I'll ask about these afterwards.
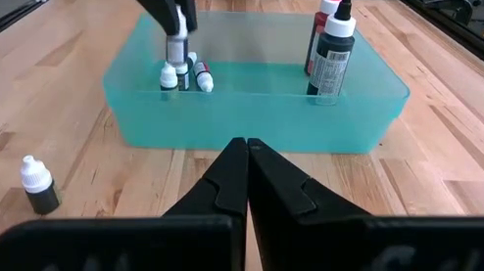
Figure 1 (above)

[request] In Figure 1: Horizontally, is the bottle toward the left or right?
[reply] right
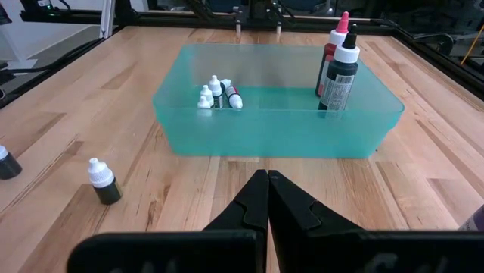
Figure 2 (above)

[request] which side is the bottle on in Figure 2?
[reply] right
